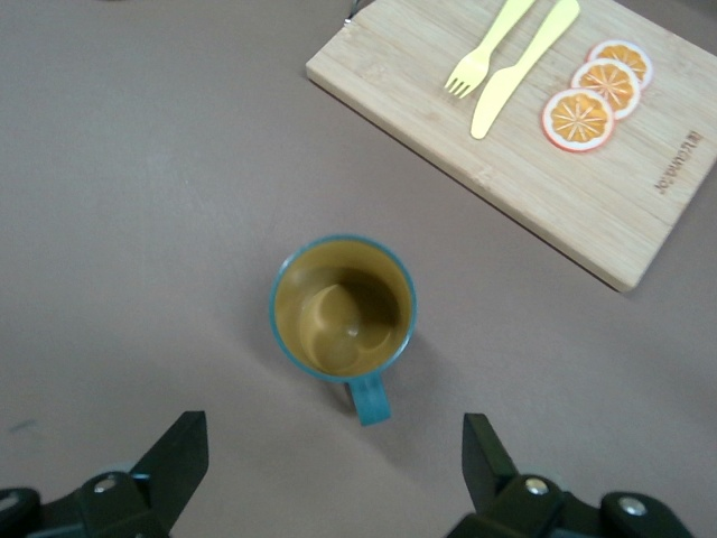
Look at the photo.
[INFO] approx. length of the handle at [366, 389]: 1 inch.
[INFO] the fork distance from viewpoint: 15 inches.
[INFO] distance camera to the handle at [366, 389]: 9 inches.
